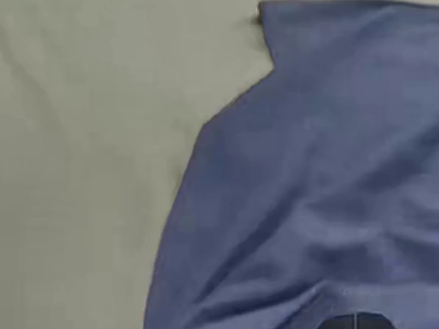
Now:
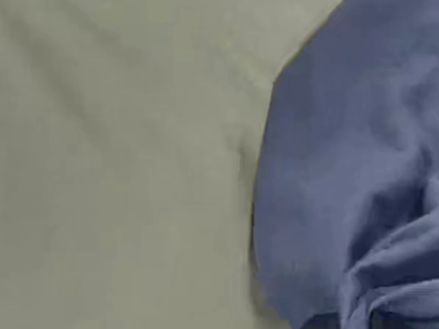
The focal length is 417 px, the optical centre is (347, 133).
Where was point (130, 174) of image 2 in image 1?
[80, 179]
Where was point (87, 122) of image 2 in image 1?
[54, 139]
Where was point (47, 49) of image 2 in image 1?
[29, 79]
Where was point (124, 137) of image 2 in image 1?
[80, 153]
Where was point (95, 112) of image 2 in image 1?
[61, 133]
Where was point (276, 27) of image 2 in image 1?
[210, 88]
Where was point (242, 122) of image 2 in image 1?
[168, 153]
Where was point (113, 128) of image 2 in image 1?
[73, 146]
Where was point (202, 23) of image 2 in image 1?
[154, 78]
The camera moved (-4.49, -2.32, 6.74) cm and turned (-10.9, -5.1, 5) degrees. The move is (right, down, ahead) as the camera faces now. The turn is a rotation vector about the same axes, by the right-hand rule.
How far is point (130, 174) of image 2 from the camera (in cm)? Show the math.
Match in image 1: (80, 179)
Lens distortion: too large to triangulate
Depth by eye ≈ 19.6 cm
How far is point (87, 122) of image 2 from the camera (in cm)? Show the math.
Match in image 1: (54, 139)
Lens distortion: too large to triangulate
Depth by eye ≈ 22.1 cm
